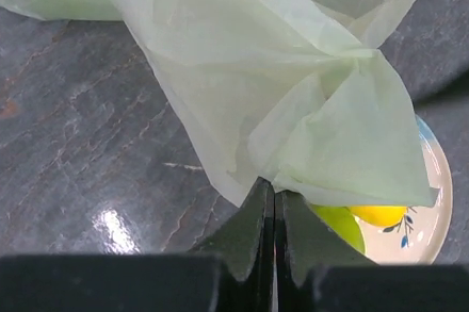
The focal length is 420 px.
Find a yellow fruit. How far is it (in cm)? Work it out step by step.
Position in the image: (376, 215)
Endpoints: (357, 216), (403, 216)
Apparent span = 403 − 357 = 46 px
Real span ≈ 4.3 cm
Depth = focal length × real span ÷ apparent span = 420 × 4.3 ÷ 46 = 39.3 cm
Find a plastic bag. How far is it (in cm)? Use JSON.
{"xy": [279, 98], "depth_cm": 15.4}
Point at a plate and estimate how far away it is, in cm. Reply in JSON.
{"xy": [415, 240], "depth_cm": 43.7}
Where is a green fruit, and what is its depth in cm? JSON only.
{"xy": [339, 218], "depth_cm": 35.7}
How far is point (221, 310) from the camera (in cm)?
3.8
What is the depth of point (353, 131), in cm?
12.5
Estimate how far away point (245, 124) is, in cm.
16.2
